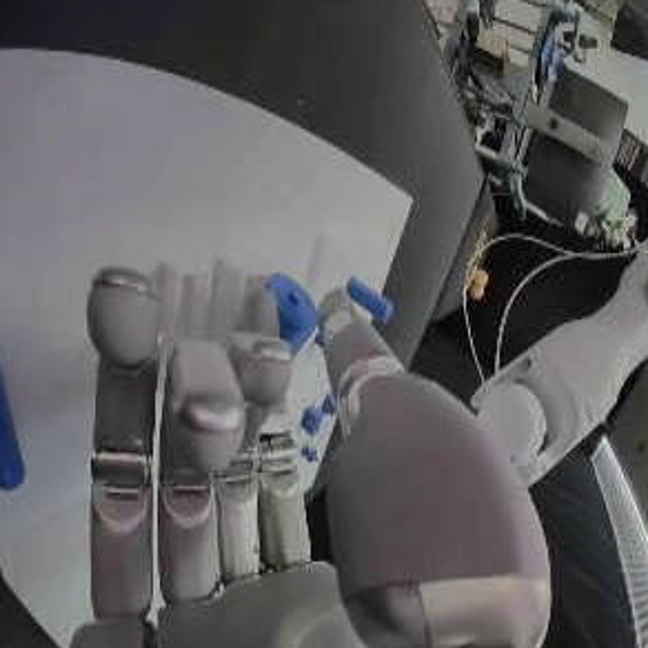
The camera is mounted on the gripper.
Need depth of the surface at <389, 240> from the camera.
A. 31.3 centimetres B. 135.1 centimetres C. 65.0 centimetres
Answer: A.
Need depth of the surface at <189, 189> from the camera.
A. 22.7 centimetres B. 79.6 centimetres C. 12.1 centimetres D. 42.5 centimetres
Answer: C.
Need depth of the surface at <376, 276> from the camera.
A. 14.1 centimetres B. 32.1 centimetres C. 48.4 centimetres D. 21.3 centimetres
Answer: B.
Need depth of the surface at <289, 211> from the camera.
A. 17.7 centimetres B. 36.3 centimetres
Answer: A.
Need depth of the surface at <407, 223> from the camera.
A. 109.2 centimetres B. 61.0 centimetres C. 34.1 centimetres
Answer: C.
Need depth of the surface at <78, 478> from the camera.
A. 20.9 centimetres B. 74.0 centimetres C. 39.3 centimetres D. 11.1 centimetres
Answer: D.
